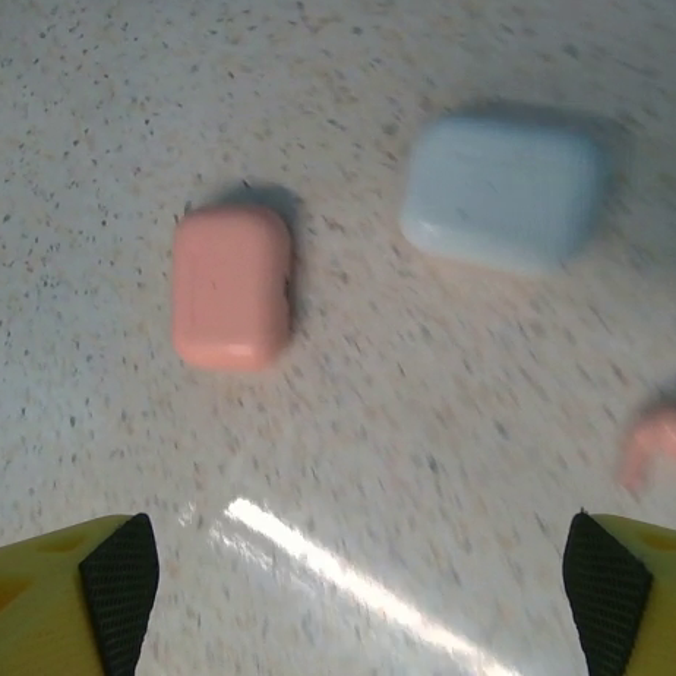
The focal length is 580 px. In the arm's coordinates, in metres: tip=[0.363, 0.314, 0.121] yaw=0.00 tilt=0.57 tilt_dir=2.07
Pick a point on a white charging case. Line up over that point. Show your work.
White charging case: pixel (505, 189)
Spot straight below the gripper: (450, 442)
Gap right in the picture ≈ 0.020 m
Gap up in the picture ≈ 0.079 m
Picture right, in the arm's axes = (cos(yaw), sin(yaw)) = (cos(0.00), sin(0.00)) = (1.000, 0.000)
Picture up, in the arm's axes = (-sin(yaw), cos(yaw)) = (0.000, 1.000)
Move = gap right * picture right + gap up * picture up = 0.020 * (1.000, 0.000) + 0.079 * (0.000, 1.000) = (0.020, 0.079) m
New position = tip + move = (0.363, 0.314) + (0.020, 0.079) = (0.383, 0.393) m
Distance to move = sqrt(0.020^2 + 0.079^2) = 0.081 m
Lined up before moving (within 0.02 m)? 0.081 >= 0.02, so no
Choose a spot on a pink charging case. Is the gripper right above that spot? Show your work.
Pink charging case: pixel (233, 284)
Spot straight below the gripper: (450, 442)
Gap right in the picture ≈ -0.071 m
Gap up in the picture ≈ 0.055 m
Picture right, in the arm's axes = (cos(yaw), sin(yaw)) = (cos(0.00), sin(0.00)) = (1.000, 0.000)
Picture up, in the arm's axes = (-sin(yaw), cos(yaw)) = (0.000, 1.000)
Move = gap right * picture right + gap up * picture up = -0.071 * (1.000, 0.000) + 0.055 * (0.000, 1.000) = (-0.071, 0.055) m
New position = tip + move = (0.363, 0.314) + (-0.071, 0.055) = (0.292, 0.369) m
Distance to move = sqrt((-0.071)^2 + 0.055^2) = 0.090 m
Lined up (within 0.02 m)? 0.090 >= 0.02, so no
